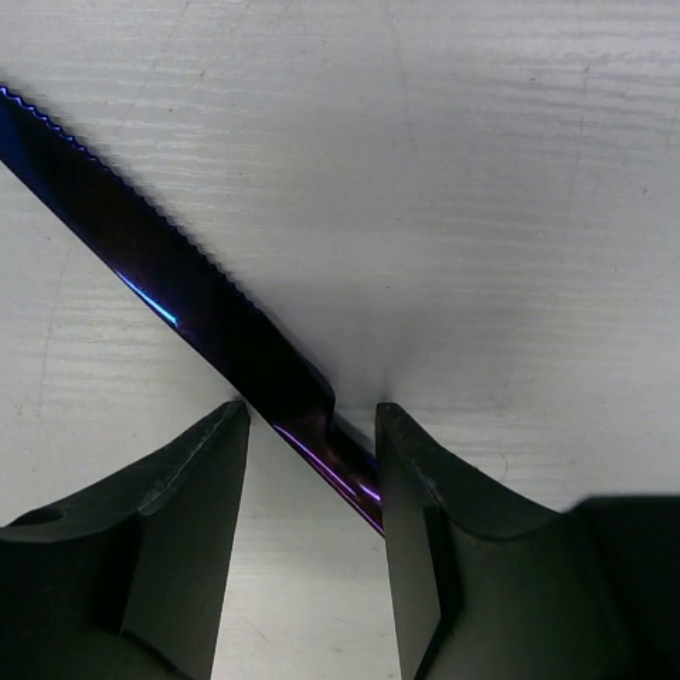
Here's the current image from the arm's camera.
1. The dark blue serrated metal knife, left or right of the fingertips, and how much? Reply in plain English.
The left/right displacement of the dark blue serrated metal knife relative to the tool tip is 1.4 inches left.
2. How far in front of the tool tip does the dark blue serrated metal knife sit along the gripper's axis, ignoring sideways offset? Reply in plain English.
Measured along the approach axis, the fingertips are short of the dark blue serrated metal knife by 0.5 inches.
